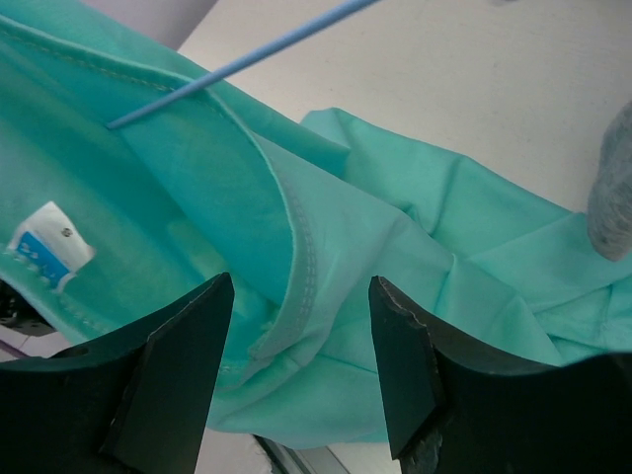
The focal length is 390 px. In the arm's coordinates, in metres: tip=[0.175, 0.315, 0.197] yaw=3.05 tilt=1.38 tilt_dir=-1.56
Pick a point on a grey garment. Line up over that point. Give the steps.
Grey garment: pixel (613, 188)
Spot straight below the gripper: (414, 360)
Offset right in the image ≈ 0.130 m
Offset up in the image ≈ 0.061 m
Image right, in the arm's axes = (cos(yaw), sin(yaw)) = (cos(3.05), sin(3.05)) = (-0.996, 0.091)
Image up, in the arm's axes = (-sin(yaw), cos(yaw)) = (-0.091, -0.996)
Move = offset right × image right + offset up × image up = 0.130 × (-0.996, 0.091) + 0.061 × (-0.091, -0.996) = (-0.135, -0.049) m
Target = tip + move = (0.175, 0.315) + (-0.135, -0.049) = (0.040, 0.266) m
Length of the move = √((-0.135)² + (-0.049)²) = 0.144 m
Lined up before the move (within 0.02 m)? 0.144 ≥ 0.02, so no
